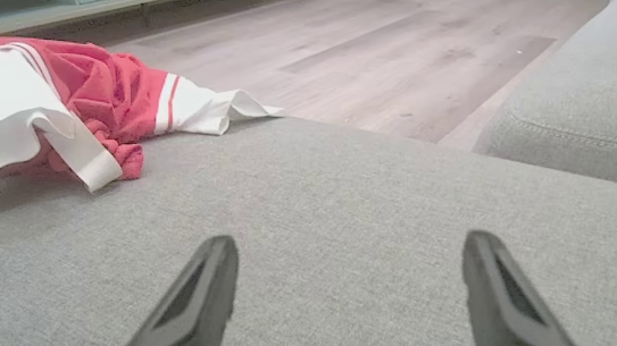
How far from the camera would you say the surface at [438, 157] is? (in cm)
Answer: Close to 44.1 cm.
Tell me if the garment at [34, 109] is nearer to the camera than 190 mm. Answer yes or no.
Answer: No
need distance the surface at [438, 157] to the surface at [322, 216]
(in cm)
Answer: I get 14.2 cm.
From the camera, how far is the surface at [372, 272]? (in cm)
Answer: That's 28.6 cm.
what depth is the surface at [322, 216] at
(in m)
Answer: Depth: 0.342 m.
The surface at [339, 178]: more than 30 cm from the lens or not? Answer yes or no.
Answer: Yes
